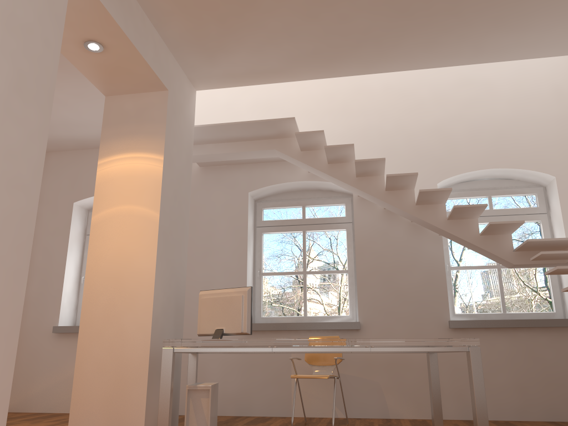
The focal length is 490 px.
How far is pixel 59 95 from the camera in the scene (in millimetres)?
5405

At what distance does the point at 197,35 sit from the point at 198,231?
2.55m

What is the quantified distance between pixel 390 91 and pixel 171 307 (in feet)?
12.6

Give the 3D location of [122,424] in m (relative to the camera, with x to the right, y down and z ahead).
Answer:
(-1.23, 1.61, 3.76)

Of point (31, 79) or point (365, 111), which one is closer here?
point (31, 79)

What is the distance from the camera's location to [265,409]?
5441 mm

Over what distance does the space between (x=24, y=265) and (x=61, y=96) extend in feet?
11.4

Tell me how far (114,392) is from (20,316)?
1.63 m

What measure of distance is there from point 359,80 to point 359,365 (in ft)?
11.6

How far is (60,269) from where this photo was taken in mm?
6351

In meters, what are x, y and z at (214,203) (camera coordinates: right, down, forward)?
(-0.88, -0.12, 6.24)

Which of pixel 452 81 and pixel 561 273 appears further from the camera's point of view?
pixel 452 81

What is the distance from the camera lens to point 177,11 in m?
4.10

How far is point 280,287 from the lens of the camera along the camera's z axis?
7.93 m

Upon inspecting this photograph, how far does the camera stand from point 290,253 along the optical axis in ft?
26.4

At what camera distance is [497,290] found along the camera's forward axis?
7349mm

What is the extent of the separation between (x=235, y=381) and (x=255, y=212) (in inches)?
84.1

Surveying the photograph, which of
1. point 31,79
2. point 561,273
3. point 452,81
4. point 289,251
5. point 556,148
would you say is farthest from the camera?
point 289,251

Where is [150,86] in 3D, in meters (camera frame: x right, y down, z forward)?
(-1.22, -1.15, 4.48)

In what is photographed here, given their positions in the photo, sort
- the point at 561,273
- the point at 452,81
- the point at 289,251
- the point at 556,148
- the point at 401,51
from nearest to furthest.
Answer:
1. the point at 561,273
2. the point at 401,51
3. the point at 556,148
4. the point at 452,81
5. the point at 289,251

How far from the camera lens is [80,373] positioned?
155 inches

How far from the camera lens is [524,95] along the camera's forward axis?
234 inches

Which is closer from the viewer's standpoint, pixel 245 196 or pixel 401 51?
pixel 401 51
